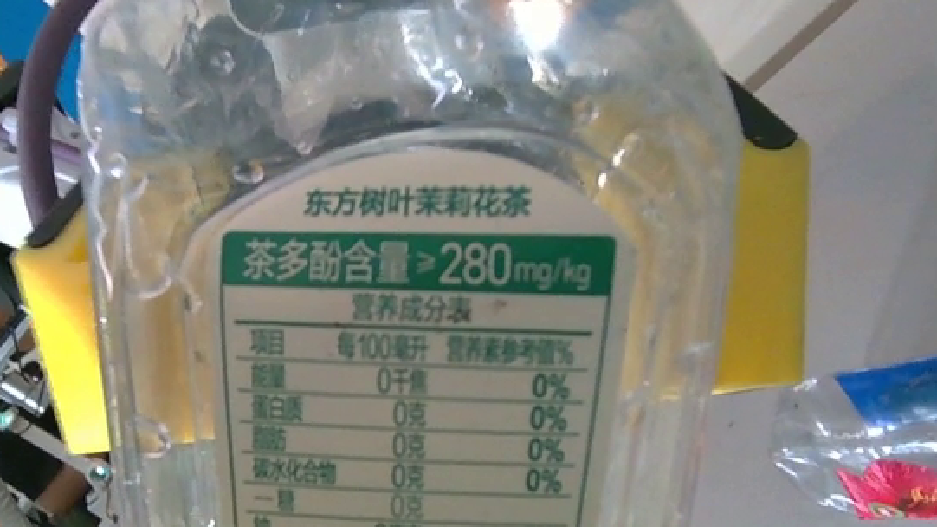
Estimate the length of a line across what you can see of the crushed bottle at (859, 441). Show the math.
Actual size ≈ 6.4 cm
Edge pixels: (859, 371), (859, 517)
Size in the image = 517 − 371 = 146 px
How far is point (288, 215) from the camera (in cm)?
6.2
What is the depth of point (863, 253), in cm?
39.2
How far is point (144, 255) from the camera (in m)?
0.06
